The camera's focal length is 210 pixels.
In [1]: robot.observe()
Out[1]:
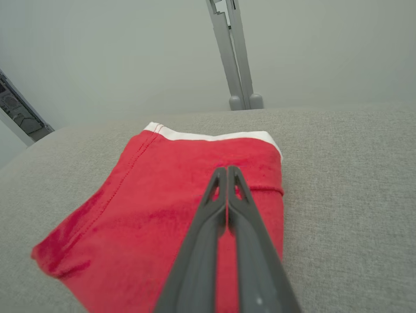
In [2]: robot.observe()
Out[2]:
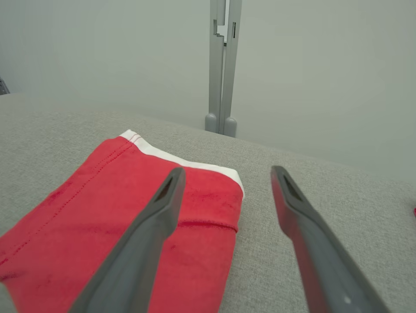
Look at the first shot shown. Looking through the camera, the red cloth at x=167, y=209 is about 6 inches away.
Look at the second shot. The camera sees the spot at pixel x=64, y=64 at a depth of 31 inches.
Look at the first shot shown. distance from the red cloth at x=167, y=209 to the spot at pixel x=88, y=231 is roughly 2 inches
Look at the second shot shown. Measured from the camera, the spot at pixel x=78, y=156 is 12 inches away.
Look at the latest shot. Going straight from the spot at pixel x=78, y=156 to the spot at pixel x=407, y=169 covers 31 inches.
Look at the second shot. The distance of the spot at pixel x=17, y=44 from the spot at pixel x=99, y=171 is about 39 inches.
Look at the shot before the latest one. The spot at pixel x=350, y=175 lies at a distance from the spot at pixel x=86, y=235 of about 9 inches.
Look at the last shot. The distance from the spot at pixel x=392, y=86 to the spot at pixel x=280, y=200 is 23 inches.
